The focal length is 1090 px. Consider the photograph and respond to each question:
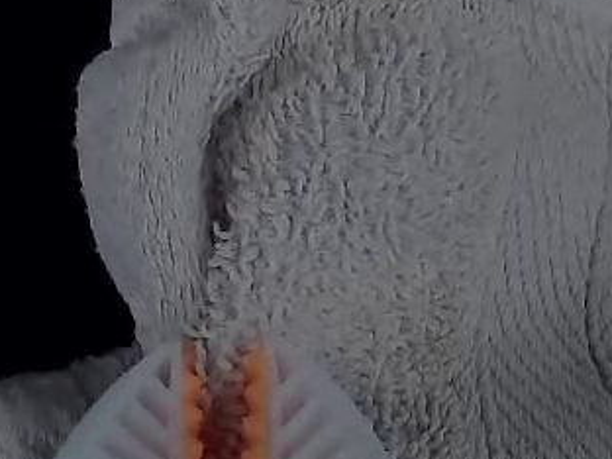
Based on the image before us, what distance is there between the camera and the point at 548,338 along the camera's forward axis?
0.527 ft

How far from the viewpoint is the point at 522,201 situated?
6.38 inches

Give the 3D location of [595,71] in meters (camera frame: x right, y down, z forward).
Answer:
(0.046, -0.025, 0.165)

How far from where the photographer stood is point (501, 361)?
0.522 ft

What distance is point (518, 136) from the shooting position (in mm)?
162

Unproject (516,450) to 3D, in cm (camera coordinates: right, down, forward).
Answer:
(3.2, 3.4, 15.8)

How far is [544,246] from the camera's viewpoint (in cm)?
16.2

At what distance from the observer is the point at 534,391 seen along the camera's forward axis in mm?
160

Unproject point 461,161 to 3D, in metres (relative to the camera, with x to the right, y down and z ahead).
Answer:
(0.023, -0.010, 0.160)

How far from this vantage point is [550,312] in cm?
16.1

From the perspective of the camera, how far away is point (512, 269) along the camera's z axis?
0.527 feet

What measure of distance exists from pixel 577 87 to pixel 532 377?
46 millimetres

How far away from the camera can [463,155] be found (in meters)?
0.160

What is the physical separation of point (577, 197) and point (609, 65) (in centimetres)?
2.2
